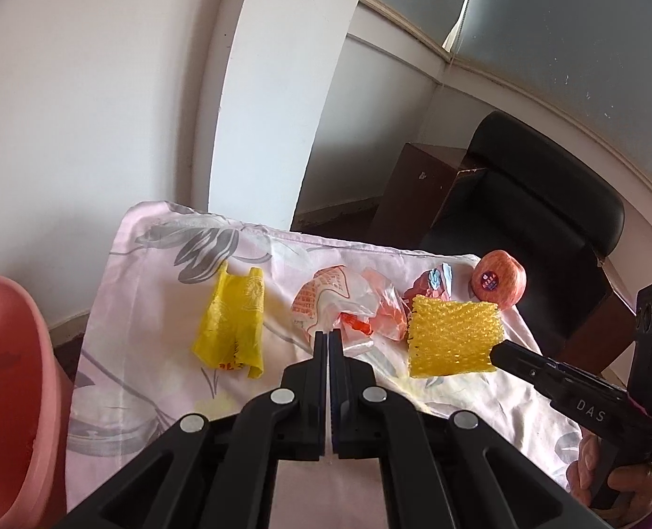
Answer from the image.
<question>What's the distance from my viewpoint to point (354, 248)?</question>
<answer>Its depth is about 34.5 centimetres.</answer>
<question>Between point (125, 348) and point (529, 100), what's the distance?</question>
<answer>I'd say 159.1 centimetres.</answer>
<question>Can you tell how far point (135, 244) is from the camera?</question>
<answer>25.5 centimetres from the camera.</answer>
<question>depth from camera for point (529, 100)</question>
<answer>95.5 centimetres or so.</answer>
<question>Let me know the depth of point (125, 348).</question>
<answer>It's roughly 17.5 centimetres from the lens.</answer>
